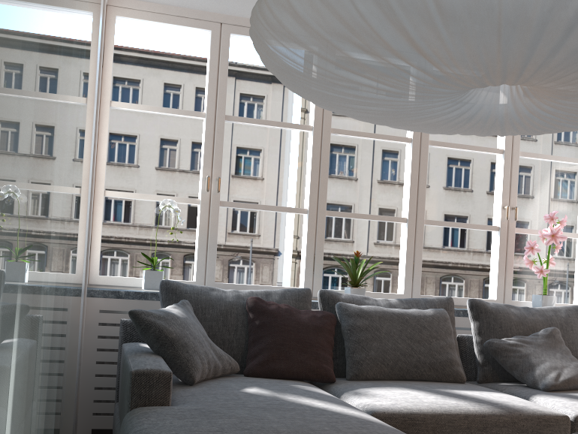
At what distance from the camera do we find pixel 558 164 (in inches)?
2014

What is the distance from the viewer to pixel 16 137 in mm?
571

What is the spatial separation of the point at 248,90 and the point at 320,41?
58779mm

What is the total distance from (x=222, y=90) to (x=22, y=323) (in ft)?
11.7

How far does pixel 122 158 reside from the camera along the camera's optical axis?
59932 mm

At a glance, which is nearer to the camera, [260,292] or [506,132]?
[506,132]

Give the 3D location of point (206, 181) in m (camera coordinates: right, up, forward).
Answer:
(-0.50, 0.21, 4.02)

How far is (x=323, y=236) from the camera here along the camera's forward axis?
4.24m

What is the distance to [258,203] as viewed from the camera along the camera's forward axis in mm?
58582

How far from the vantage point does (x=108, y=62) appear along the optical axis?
3.96m

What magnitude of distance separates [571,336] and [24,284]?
378 centimetres

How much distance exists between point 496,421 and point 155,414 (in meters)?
1.47

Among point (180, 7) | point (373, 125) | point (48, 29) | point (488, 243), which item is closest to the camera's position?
point (48, 29)

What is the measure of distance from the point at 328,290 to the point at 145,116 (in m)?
58.7

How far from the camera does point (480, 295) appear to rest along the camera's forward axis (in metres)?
51.1

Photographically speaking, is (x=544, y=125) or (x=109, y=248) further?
(x=109, y=248)

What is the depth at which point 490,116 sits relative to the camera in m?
2.12

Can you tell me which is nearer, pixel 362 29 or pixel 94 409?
pixel 362 29

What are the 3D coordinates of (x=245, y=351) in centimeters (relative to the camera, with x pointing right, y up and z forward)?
(-22, -68, 328)

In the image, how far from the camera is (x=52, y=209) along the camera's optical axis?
1009 mm

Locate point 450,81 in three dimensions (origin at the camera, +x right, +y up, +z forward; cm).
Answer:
(42, 35, 177)

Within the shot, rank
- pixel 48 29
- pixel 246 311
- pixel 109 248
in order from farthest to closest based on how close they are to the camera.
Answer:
pixel 109 248
pixel 246 311
pixel 48 29

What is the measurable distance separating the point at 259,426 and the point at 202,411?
285 millimetres
